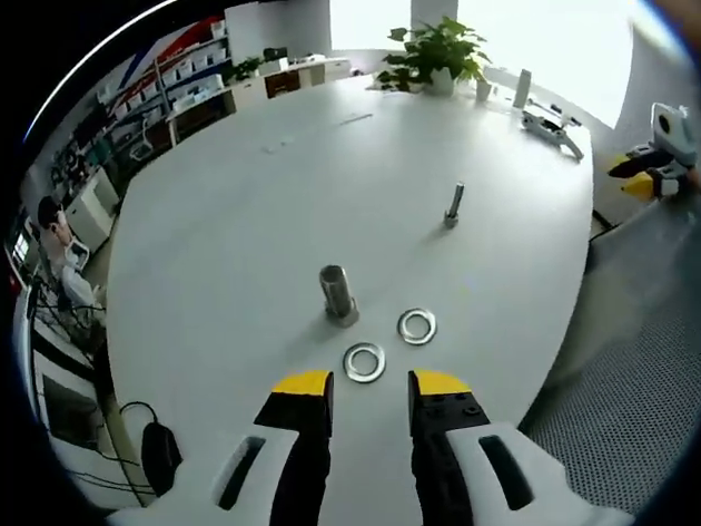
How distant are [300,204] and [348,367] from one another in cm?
22.6

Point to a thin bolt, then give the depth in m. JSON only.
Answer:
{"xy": [453, 205], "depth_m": 0.253}

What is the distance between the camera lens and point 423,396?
0.076 meters

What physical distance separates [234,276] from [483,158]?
470mm

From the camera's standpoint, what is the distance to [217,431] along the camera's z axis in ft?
0.503

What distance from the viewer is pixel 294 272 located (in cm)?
25.2

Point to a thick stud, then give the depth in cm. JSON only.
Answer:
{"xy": [338, 293], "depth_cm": 17.3}

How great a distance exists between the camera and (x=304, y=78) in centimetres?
253.1

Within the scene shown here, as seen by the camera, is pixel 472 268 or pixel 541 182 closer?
pixel 472 268

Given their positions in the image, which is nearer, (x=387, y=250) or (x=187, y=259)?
(x=387, y=250)

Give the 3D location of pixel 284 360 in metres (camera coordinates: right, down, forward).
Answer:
(-0.062, 0.088, 0.196)

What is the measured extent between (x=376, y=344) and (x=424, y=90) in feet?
3.175

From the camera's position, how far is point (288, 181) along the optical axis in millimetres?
360

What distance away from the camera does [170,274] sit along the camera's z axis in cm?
27.0

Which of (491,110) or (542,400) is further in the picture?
(491,110)

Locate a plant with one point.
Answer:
[435, 54]

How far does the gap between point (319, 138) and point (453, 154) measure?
27.7 centimetres

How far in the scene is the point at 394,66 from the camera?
2.063 feet

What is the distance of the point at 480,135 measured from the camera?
0.450 m

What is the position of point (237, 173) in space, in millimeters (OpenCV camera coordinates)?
(-227, -177, 405)
